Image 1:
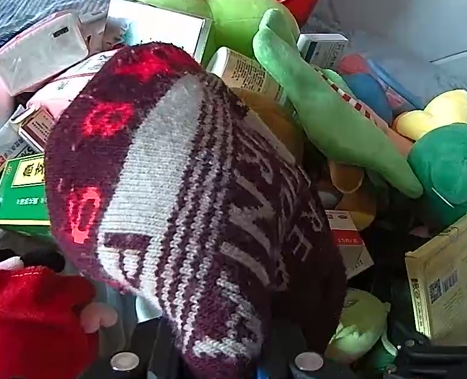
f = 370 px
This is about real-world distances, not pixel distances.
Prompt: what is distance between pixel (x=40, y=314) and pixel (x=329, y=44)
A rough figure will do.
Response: 38 cm

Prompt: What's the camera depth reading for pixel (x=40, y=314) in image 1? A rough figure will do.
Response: 16 cm

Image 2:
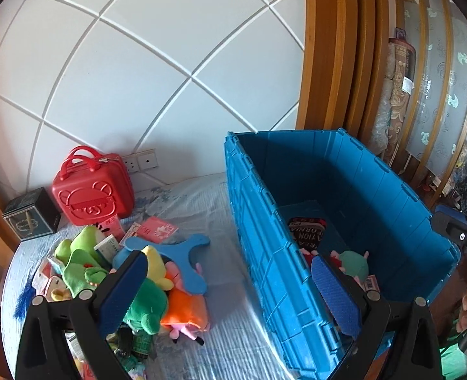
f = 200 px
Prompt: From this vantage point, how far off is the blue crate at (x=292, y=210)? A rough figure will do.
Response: 71 cm

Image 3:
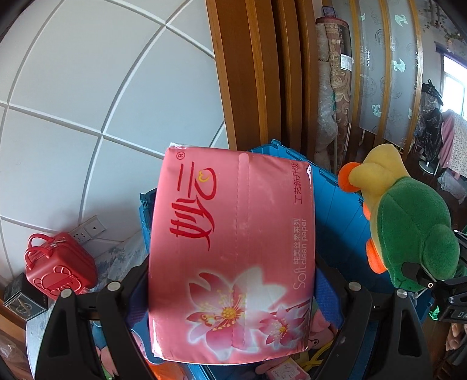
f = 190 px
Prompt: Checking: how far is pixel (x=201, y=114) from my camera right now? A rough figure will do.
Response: 65 cm

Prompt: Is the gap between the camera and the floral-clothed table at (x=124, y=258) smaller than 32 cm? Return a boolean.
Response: false

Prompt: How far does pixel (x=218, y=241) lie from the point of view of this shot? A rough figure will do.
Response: 9 cm

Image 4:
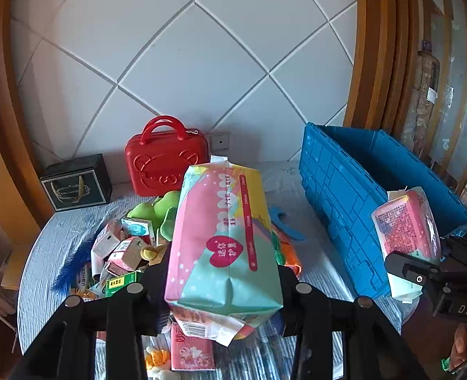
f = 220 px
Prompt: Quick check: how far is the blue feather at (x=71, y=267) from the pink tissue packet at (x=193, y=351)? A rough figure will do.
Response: 44 cm

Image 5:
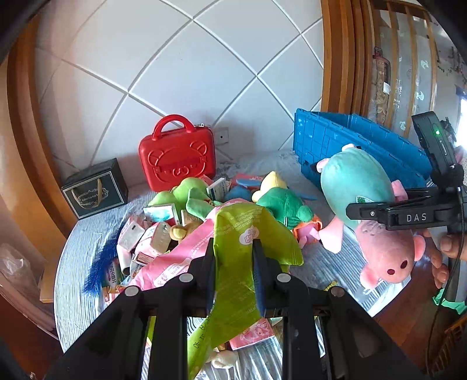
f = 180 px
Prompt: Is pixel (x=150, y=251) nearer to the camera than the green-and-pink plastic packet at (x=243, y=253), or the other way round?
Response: the green-and-pink plastic packet at (x=243, y=253)

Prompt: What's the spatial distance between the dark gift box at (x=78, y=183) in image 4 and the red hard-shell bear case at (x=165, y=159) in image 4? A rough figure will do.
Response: 36 cm

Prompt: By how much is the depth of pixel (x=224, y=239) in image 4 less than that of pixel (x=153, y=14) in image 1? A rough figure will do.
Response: 22 cm

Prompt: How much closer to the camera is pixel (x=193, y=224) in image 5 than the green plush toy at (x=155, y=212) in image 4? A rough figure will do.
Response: 19 cm

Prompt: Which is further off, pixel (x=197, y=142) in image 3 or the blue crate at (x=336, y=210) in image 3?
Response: pixel (x=197, y=142) in image 3

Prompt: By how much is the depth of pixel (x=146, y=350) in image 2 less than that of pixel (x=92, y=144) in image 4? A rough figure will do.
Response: 42 cm

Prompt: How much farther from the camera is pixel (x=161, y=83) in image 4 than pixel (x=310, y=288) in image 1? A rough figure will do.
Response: 57 cm

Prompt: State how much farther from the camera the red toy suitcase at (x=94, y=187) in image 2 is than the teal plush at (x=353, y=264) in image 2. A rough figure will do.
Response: 10 cm

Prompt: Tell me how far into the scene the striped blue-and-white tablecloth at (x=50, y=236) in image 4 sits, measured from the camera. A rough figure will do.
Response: 59 cm

